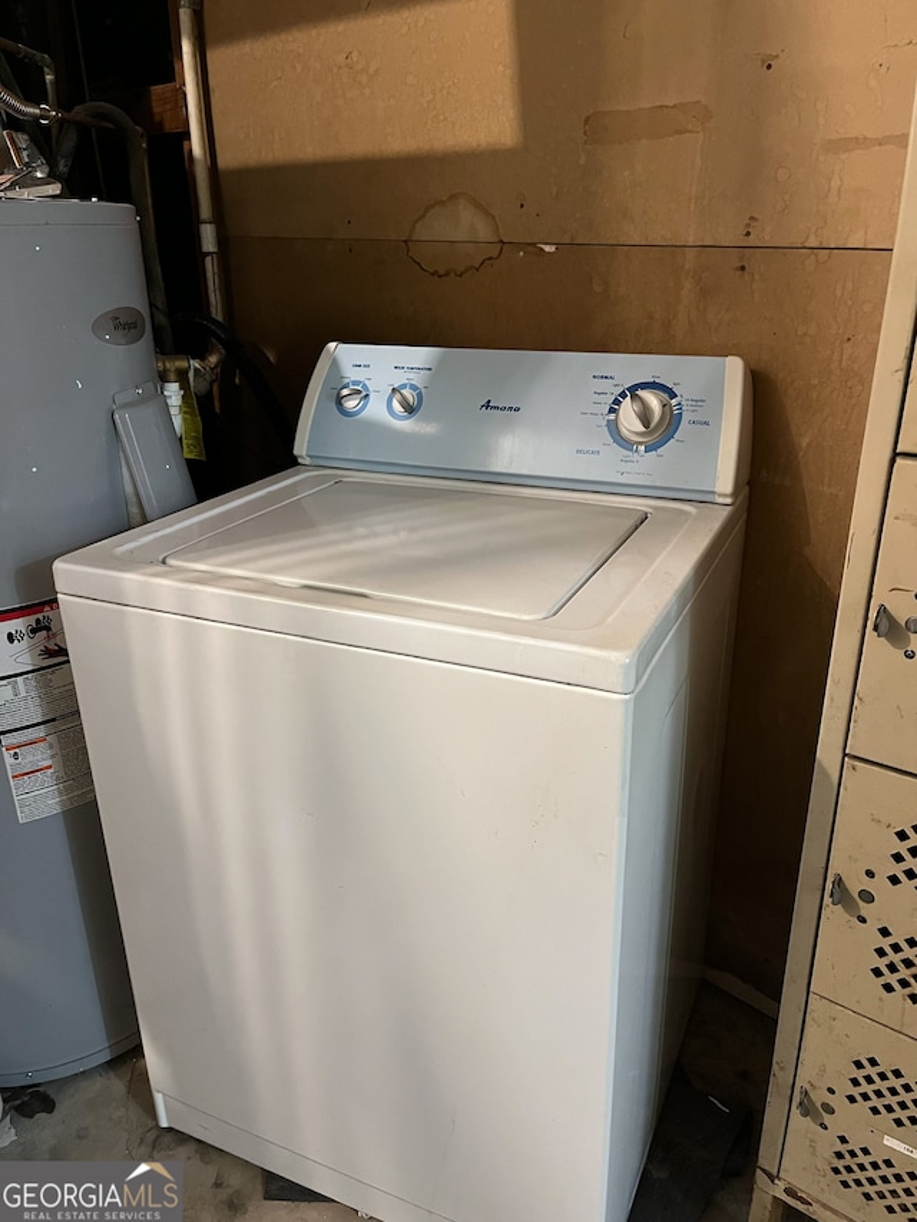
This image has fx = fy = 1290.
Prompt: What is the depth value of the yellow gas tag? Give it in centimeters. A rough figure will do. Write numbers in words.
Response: one hundred ninety-five centimetres

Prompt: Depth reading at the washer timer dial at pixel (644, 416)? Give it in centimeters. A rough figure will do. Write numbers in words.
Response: one hundred seventy-two centimetres

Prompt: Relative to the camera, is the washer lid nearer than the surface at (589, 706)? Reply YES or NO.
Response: NO

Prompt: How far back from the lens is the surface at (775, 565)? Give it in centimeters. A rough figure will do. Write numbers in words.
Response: one hundred eighty-one centimetres

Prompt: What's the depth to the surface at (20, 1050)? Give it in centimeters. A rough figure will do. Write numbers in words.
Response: one hundred ninety-one centimetres

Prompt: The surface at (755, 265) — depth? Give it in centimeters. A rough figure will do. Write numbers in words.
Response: one hundred seventy centimetres

